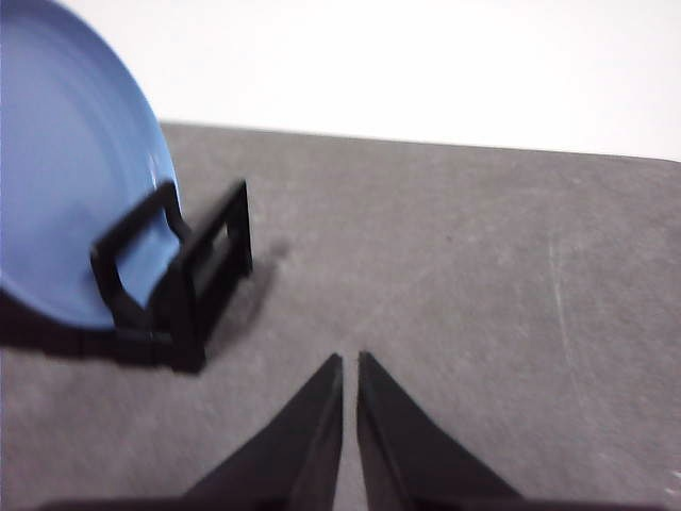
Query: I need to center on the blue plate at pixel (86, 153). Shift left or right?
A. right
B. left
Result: B
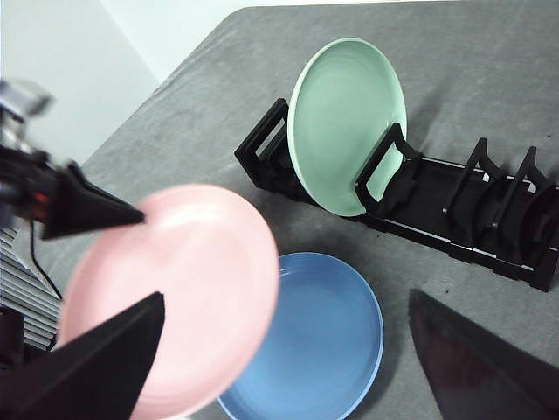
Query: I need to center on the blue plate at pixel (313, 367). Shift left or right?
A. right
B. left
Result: A
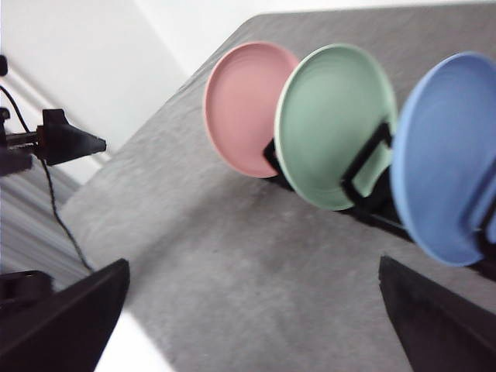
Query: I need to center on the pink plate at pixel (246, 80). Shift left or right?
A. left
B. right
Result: A
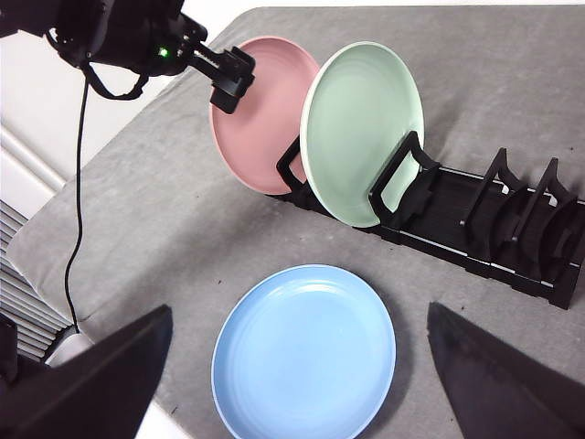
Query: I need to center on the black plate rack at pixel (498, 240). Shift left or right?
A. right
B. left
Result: A
